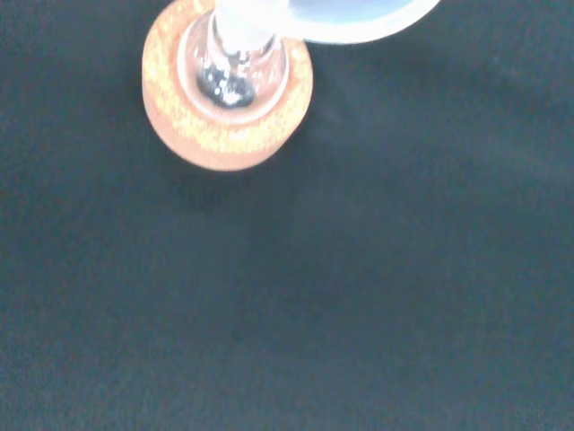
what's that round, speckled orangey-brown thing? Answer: it looks like a cork ring used as a stand.
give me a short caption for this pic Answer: glassware on a dark surface, seen from above
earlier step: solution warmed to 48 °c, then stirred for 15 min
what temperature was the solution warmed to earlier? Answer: 48 °c
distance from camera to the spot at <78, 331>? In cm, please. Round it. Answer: 24 cm from the camera.
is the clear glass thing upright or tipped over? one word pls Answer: upright
